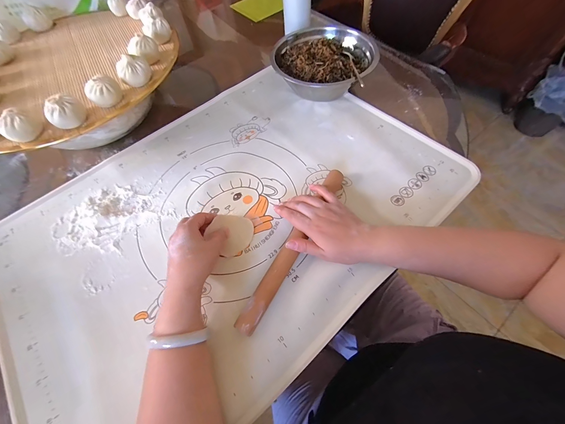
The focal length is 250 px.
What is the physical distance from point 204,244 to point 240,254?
0.220 feet

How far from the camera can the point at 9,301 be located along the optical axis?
357 millimetres

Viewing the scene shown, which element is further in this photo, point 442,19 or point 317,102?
point 442,19

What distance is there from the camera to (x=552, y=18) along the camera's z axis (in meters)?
1.02

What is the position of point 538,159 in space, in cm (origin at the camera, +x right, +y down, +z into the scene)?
(129.3, -26.7, 124.6)

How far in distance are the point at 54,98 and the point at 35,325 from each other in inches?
12.17

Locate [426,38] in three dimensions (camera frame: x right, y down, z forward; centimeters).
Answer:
(52.7, -63.7, 90.4)

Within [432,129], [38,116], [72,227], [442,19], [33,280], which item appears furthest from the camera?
[442,19]

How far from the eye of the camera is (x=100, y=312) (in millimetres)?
344

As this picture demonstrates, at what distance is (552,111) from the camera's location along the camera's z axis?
1234 mm

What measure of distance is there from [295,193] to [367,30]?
1.03 metres

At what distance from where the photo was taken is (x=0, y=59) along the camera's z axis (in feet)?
1.42

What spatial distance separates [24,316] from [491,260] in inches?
23.91

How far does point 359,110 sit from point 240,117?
9.50 inches

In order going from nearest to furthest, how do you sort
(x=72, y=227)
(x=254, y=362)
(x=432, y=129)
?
(x=254, y=362), (x=72, y=227), (x=432, y=129)

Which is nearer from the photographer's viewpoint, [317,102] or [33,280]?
[33,280]

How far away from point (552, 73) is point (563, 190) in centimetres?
57.5

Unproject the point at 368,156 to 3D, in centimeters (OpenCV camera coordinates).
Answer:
(15.3, -9.8, 44.0)

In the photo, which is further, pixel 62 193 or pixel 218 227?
pixel 62 193

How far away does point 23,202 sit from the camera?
1.474ft

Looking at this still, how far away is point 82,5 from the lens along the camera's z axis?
20.68 inches

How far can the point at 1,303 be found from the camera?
14.02 inches

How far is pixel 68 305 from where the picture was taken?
348mm
